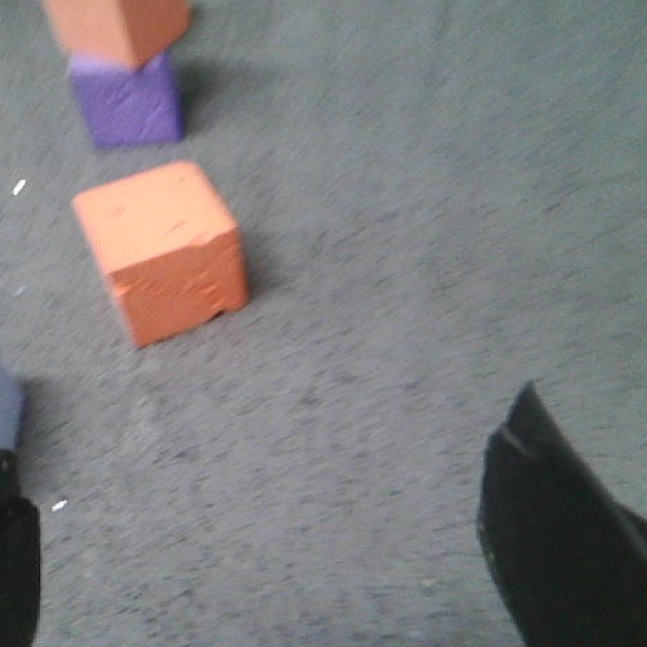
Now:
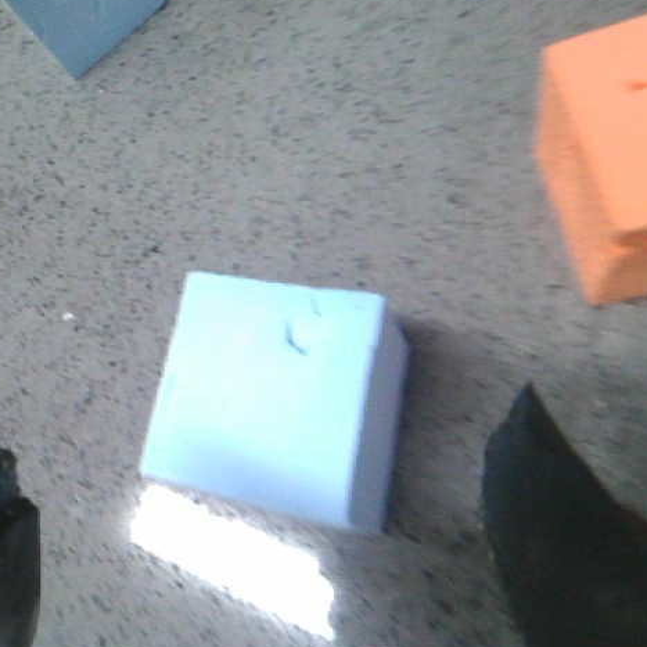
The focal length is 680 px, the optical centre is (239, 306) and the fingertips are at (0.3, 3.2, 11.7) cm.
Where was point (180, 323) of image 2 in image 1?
out of view
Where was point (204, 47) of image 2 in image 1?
out of view
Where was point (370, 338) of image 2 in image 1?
out of view
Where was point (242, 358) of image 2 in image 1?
out of view
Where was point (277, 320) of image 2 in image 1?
out of view
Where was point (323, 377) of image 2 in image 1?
out of view
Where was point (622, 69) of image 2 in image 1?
[109, 205]
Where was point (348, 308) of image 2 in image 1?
out of view
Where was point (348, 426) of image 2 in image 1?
out of view
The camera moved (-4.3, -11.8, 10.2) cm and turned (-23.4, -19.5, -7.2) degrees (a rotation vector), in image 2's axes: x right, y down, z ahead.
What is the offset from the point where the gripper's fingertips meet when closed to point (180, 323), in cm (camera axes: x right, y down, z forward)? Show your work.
In image 1: out of view, so can't triangulate
Depth by eye: about 20.2 cm
Right of the camera = (x - centre x) * depth / focal length = (180 - 239) * 20.2 / 680 = -1.8 cm
Down from the camera = (y - centre y) * depth / focal length = (323 - 306) * 20.2 / 680 = 0.5 cm
Offset = (right, down, depth) - fingertips = (-1.8, 0.5, 20.2) - (0.3, 3.2, 11.7) = (-2.1, -2.7, 8.5) cm
Between the fingers? no
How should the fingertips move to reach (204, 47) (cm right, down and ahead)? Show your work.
In image 1: out of view, so can't triangulate
Depth by eye: about 31.2 cm
Right of the camera = (x - centre x) * depth / focal length = (204 - 239) * 31.2 / 680 = -1.6 cm
Down from the camera = (y - centre y) * depth / focal length = (47 - 306) * 31.2 / 680 = -11.9 cm
Offset = (right, down, depth) - fingertips = (-1.6, -11.9, 31.2) - (0.3, 3.2, 11.7) = (-1.9, -15.1, 19.5) cm
Between the fingers? no
